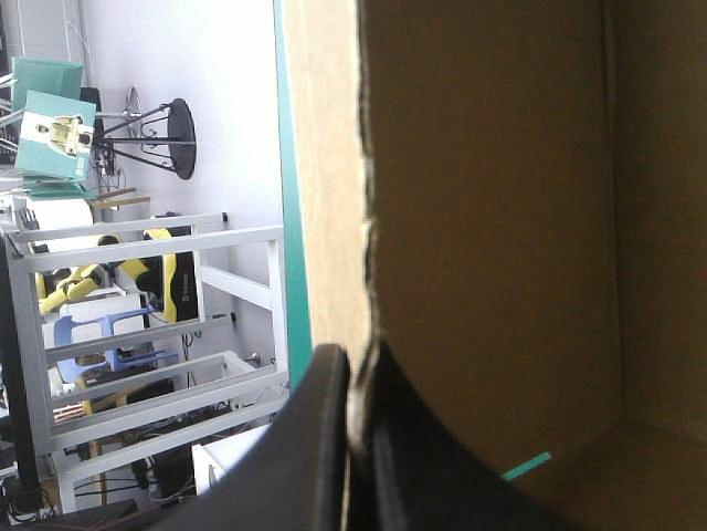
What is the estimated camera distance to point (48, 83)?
3171 millimetres

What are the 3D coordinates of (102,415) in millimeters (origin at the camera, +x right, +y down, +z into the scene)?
(-880, 631, 1967)

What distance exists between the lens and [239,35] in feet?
8.821

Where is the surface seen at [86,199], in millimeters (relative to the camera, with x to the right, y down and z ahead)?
(-1669, -247, 3506)

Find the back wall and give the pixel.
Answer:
[486, 199]

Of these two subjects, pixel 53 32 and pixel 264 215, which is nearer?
pixel 264 215

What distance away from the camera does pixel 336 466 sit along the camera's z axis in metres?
0.075

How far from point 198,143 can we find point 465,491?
341.9 centimetres

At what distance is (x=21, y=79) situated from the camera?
3.061 metres

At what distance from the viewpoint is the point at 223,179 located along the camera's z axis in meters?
3.049

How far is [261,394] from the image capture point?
2404mm

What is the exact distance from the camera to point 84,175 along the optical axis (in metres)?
3.189

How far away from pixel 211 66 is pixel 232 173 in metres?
0.604

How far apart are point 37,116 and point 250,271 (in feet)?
4.932

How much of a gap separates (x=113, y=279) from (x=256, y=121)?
2250 mm

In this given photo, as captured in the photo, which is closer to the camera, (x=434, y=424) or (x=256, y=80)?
(x=434, y=424)

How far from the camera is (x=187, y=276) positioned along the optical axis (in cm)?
340.0

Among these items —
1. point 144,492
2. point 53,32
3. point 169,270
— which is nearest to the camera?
point 144,492
